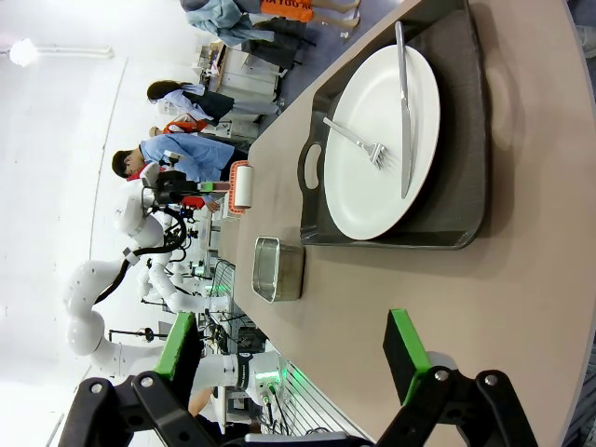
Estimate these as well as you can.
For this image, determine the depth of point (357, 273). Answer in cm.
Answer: 46.6 cm
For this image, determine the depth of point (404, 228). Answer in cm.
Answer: 37.5 cm
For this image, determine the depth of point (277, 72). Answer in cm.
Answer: 417.6 cm
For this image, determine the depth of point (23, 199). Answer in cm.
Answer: 360.6 cm
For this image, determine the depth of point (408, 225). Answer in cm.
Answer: 36.9 cm
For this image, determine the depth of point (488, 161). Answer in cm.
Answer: 25.6 cm
